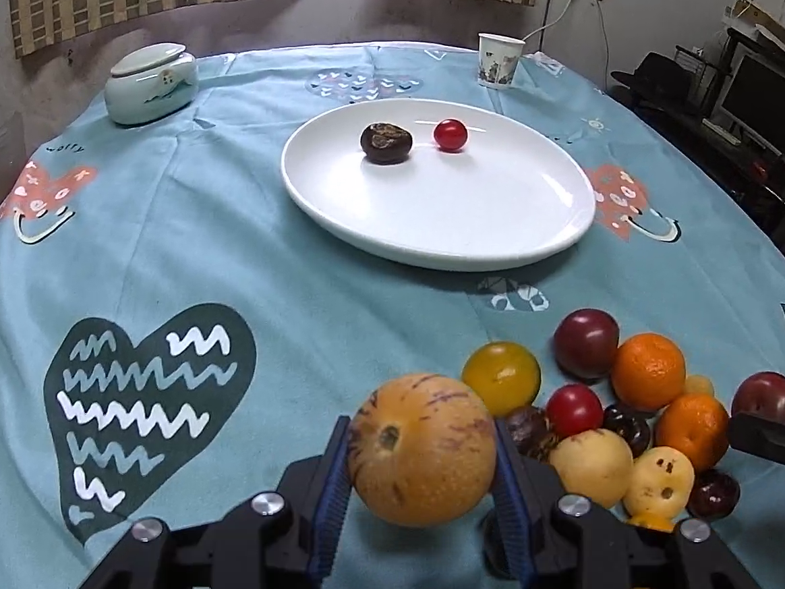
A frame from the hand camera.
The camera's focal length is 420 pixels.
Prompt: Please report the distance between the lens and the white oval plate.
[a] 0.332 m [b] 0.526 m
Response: a

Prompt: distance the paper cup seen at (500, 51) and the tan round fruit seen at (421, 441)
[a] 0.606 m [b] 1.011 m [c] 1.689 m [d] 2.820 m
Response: a

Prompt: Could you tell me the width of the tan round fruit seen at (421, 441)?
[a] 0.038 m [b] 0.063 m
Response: a

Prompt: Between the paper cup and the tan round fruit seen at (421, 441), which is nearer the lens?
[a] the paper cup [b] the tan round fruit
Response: b

